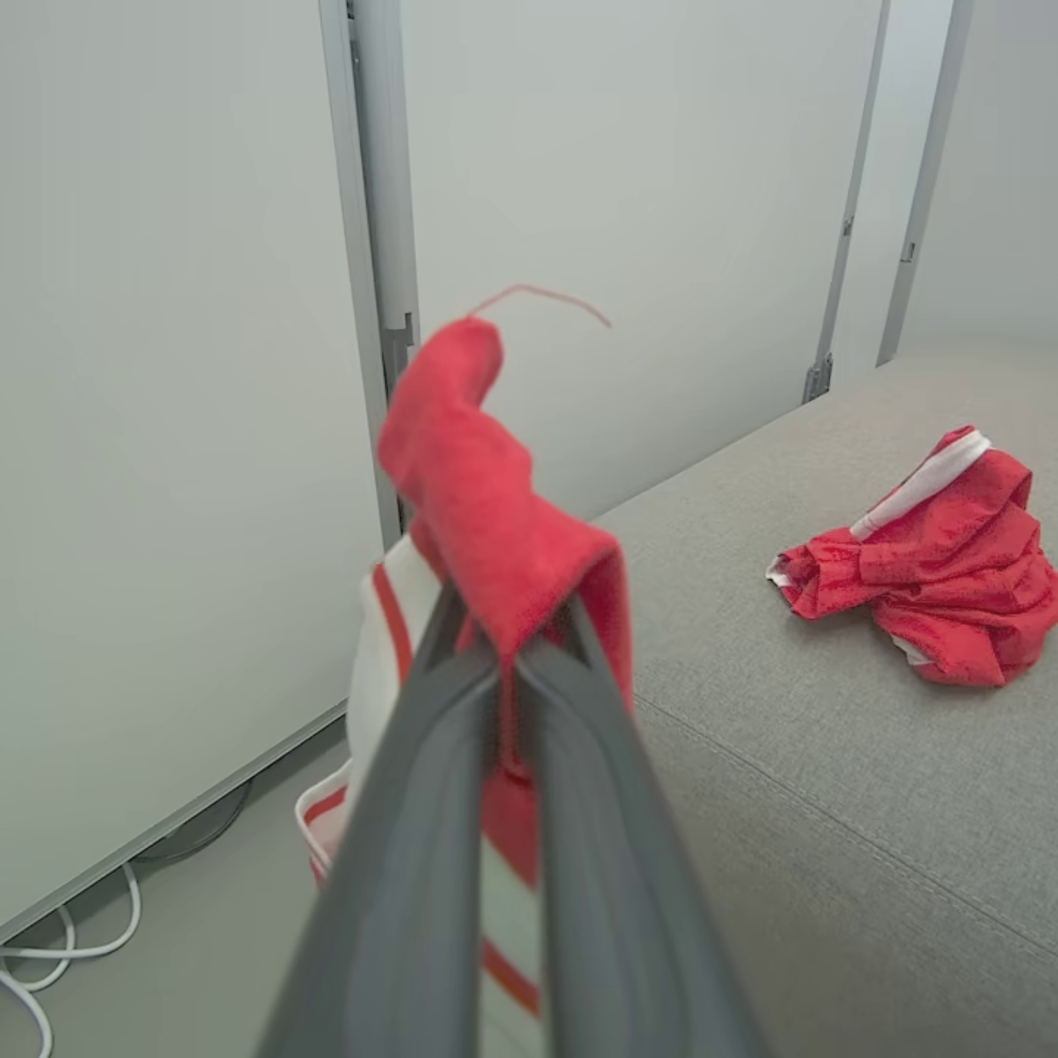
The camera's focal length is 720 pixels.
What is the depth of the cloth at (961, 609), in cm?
43.1
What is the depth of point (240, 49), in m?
0.53
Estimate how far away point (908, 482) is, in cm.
46.4
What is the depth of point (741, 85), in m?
1.01
